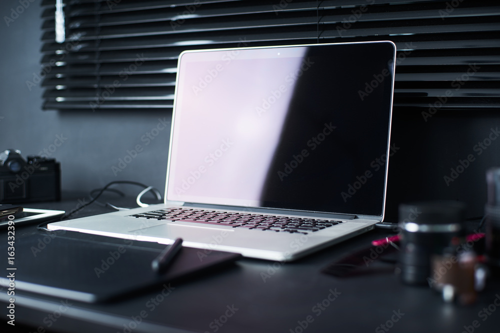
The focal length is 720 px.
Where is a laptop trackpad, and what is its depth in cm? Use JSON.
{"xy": [183, 232], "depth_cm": 85.0}
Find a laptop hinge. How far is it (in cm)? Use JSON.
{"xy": [272, 211], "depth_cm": 98.8}
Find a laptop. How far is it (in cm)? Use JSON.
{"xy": [270, 151], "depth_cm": 99.4}
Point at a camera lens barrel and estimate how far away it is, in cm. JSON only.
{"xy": [426, 235], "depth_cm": 68.2}
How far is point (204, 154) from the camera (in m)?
1.040
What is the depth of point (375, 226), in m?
0.923
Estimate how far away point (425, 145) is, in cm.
104.2
